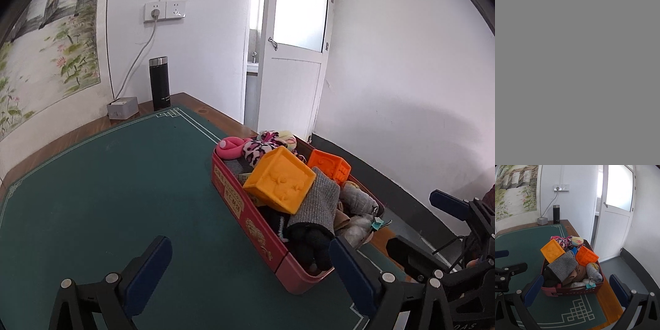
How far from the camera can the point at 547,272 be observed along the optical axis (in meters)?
0.177

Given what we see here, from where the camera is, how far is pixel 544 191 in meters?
0.648

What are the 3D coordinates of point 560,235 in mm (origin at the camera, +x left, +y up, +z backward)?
(115, 79, -518)

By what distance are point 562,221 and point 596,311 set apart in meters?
0.847

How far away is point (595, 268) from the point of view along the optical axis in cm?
22.4

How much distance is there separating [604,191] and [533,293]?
3.367 feet

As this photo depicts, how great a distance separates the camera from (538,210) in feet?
2.465

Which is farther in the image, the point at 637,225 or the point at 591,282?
the point at 637,225

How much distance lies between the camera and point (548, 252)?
217 millimetres

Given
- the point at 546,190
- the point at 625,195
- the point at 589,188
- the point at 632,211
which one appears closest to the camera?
the point at 546,190

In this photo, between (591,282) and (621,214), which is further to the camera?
(621,214)

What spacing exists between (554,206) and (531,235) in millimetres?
365

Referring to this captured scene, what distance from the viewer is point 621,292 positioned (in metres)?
0.066

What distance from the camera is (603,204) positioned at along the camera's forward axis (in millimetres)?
806

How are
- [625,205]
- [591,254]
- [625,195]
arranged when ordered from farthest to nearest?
[625,205]
[625,195]
[591,254]

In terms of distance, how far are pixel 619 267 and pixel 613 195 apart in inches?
49.42

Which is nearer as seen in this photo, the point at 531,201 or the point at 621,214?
the point at 531,201

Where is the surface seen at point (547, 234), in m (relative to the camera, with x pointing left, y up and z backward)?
(0.211, 0.095, -0.531)

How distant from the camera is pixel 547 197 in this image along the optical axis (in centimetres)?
70.2

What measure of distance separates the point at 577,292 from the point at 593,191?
3.391ft

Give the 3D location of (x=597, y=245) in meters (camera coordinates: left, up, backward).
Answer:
(-0.299, 0.033, -1.146)

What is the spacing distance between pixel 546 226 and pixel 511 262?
47.0 centimetres

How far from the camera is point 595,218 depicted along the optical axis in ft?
3.406
